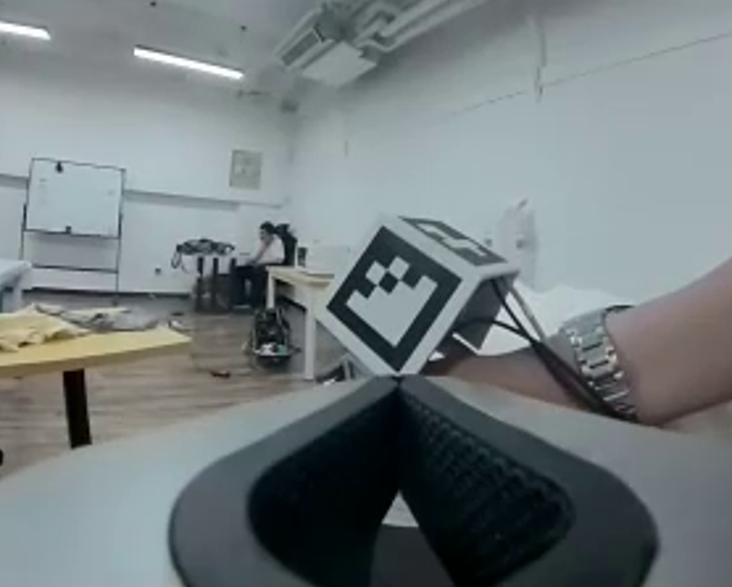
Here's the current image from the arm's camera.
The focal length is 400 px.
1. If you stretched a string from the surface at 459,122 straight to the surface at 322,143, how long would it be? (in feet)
approximately 8.6 feet
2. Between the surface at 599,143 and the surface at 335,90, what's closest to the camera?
the surface at 599,143
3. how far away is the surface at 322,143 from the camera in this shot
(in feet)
approximately 16.7 feet
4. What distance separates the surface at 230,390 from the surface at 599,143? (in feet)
approximately 9.5 feet
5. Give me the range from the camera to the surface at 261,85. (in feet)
approximately 17.3 feet
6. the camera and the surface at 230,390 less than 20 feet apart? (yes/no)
yes
